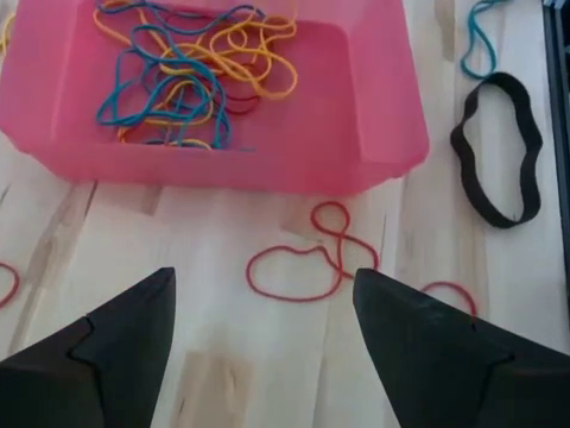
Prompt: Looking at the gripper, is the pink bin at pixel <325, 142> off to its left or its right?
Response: right

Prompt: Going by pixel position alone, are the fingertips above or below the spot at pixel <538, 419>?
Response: above

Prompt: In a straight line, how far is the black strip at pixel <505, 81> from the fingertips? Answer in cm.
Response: 36.6 cm

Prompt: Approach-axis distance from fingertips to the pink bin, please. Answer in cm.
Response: 21.0 cm

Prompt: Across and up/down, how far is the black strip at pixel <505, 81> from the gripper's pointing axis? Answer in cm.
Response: right by 23.8 cm, up by 5.4 cm

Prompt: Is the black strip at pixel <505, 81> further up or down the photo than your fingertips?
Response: up

